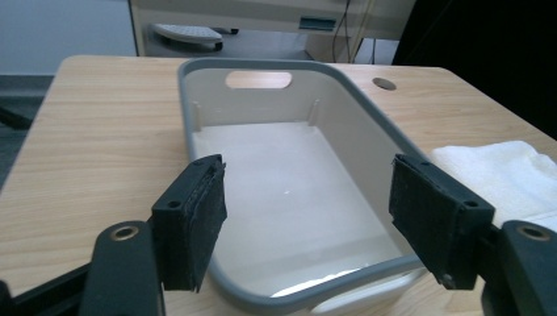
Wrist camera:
In this picture, how far from the camera is the spot at pixel [409, 109], in cm? Roughly is fine. Number only. 50
Compute the depth of the spot at pixel [319, 287] in camera coordinates. Answer in cm. Roughly is fine. Number only. 15
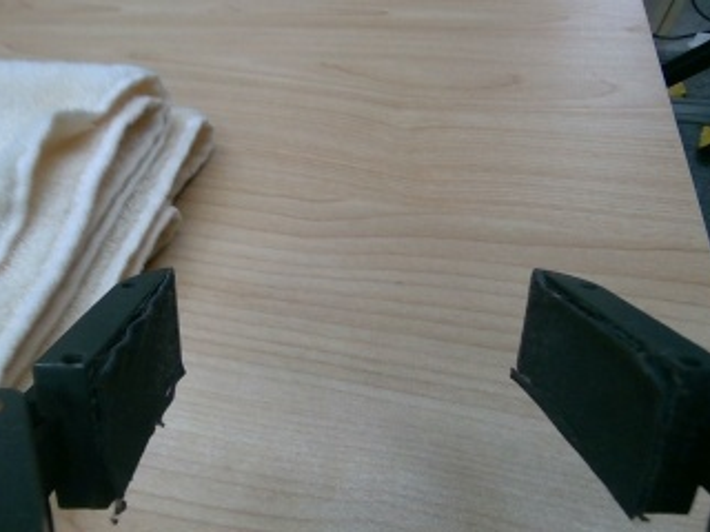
In this picture, how far from the camera is the spot at pixel [311, 464], in cm? Roughly is fine. Number only. 13
Compute the depth of the spot at pixel [32, 244] in camera coordinates. Answer in cm. Roughly is fine. Number only. 13
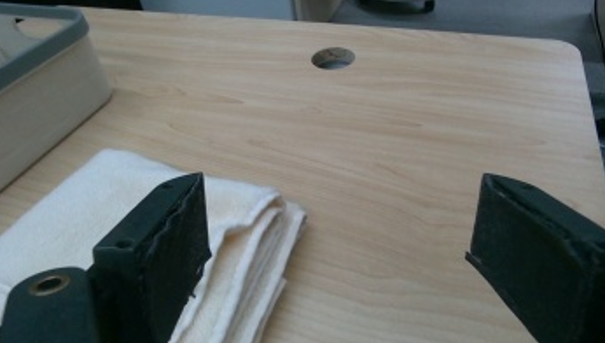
In this picture, how far from the camera is the spot at pixel [130, 79], in cm? Roughly is fine. Number only. 45
Compute the depth of the spot at pixel [34, 32] in camera coordinates. Answer in cm. Roughly is fine. Number only. 44
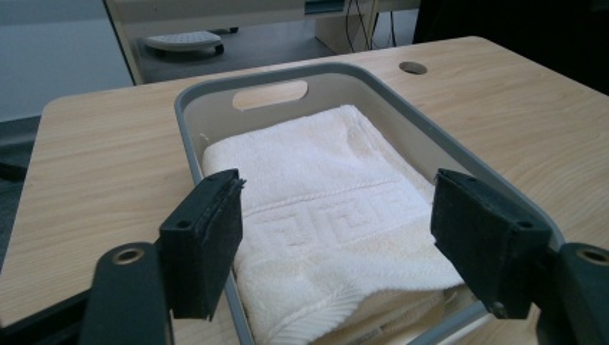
In this picture, how far from the camera is the spot at pixel [131, 249], in cm? Roughly is fine. Number only. 7
Compute the depth of the spot at pixel [387, 245] in camera coordinates. Answer in cm. Roughly is fine. Number only. 20
